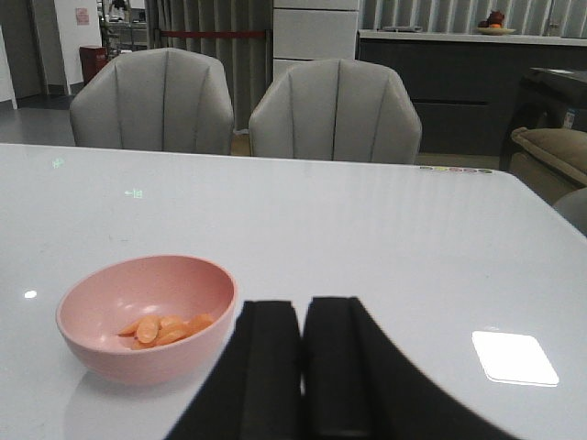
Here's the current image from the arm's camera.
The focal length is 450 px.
point (x=238, y=339) depth (from camera) ... 0.103 m
point (x=227, y=145) depth (from camera) ... 1.308 m
point (x=183, y=281) depth (from camera) ... 0.421 m
point (x=571, y=416) depth (from camera) ... 0.339 m
point (x=290, y=236) depth (from camera) ... 0.601 m
point (x=570, y=185) depth (from camera) ... 1.288 m
sensor-to-point (x=426, y=245) distance ... 0.589 m
